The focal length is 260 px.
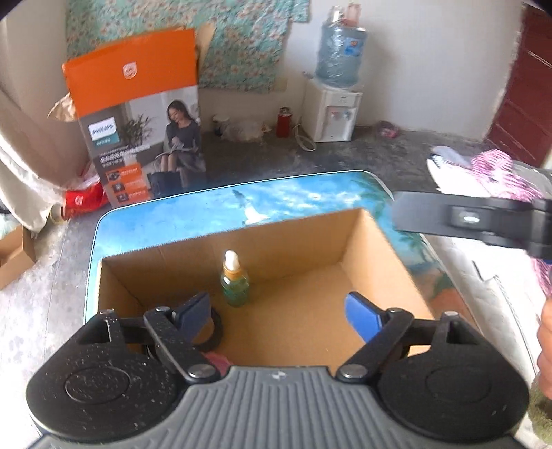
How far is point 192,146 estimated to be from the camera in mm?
917

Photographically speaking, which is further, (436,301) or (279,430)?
(436,301)

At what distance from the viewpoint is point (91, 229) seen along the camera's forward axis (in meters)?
0.943

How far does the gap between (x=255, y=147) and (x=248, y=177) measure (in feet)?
0.906

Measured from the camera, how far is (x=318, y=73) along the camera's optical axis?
4.211 feet

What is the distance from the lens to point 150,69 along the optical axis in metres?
0.624

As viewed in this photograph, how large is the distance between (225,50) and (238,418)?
1.560m

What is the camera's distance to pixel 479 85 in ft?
5.016

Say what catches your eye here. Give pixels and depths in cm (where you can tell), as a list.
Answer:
- open cardboard box [380, 249]: 29.5 cm
- table [173, 225]: 42.0 cm
- black ring [216, 335]
- small bottle [235, 285]: 29.4 cm
- tall orange printed carton [138, 138]: 79.0 cm

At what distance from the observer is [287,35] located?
3.798 ft

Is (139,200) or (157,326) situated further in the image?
(139,200)

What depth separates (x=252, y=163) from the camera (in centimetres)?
131.2

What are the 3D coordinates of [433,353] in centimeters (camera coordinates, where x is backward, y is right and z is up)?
(-6.1, 4.5, -3.6)

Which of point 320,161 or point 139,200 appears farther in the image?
point 320,161

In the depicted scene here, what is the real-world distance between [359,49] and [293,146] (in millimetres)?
702

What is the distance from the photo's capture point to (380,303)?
0.310 metres

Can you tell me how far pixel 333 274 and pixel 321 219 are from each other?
0.365ft

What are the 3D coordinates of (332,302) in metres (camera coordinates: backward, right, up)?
(-0.344, 0.071, -0.097)
